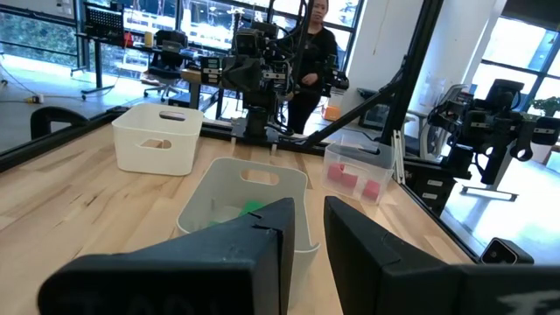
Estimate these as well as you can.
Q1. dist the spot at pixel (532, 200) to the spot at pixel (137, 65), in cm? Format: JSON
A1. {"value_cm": 524.7}

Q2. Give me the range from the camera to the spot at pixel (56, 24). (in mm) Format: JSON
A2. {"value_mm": 3829}

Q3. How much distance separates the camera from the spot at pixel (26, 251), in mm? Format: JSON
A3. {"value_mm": 296}

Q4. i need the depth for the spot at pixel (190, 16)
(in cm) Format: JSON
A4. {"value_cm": 365.6}

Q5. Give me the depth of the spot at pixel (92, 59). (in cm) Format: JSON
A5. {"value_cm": 402.6}

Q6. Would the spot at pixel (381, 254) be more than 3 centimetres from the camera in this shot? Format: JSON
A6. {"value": true}

